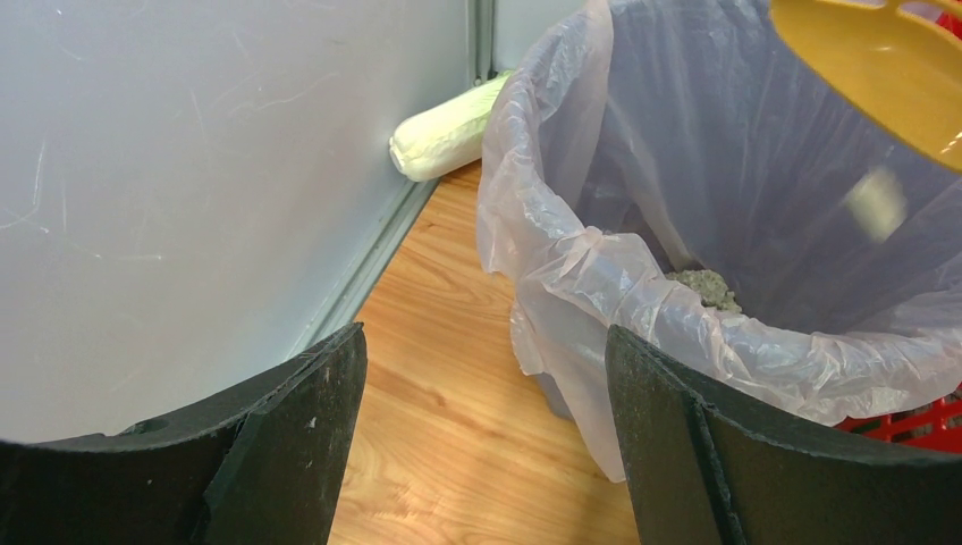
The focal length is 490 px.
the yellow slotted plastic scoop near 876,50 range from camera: 171 mm.
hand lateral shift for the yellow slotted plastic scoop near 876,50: 137 mm to the right.
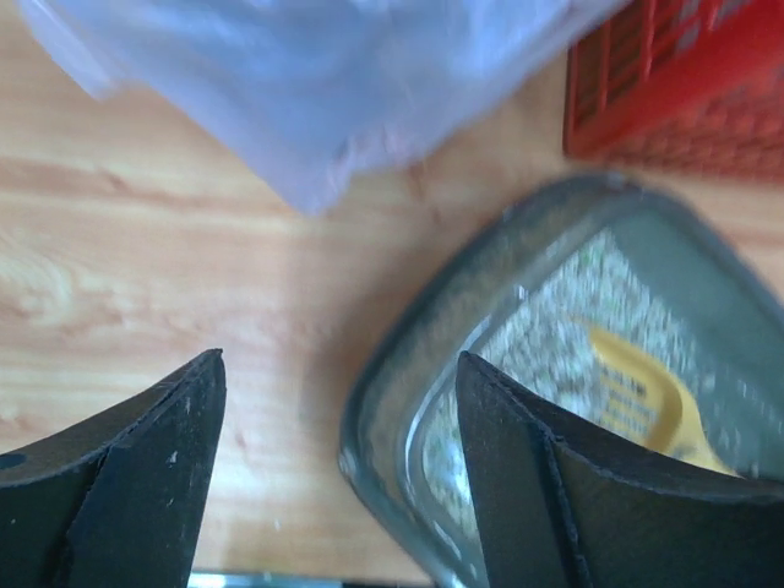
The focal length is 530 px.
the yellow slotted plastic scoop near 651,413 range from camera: 341 mm.
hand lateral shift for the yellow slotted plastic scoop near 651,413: 200 mm to the right.
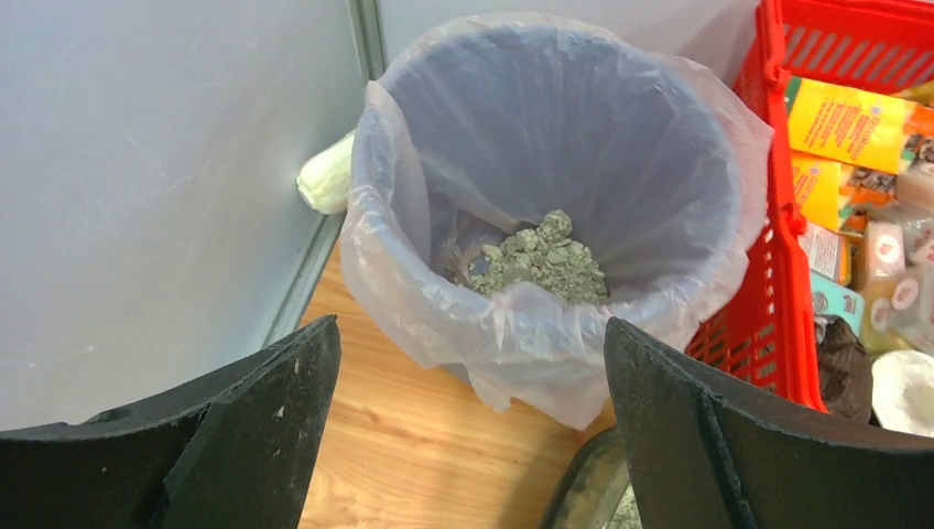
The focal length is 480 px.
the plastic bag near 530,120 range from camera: 411 mm.
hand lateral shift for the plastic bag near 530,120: 47 mm to the right.
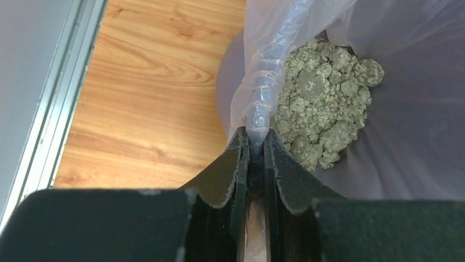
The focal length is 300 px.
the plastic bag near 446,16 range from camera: 292 mm.
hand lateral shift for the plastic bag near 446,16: 185 mm to the right.
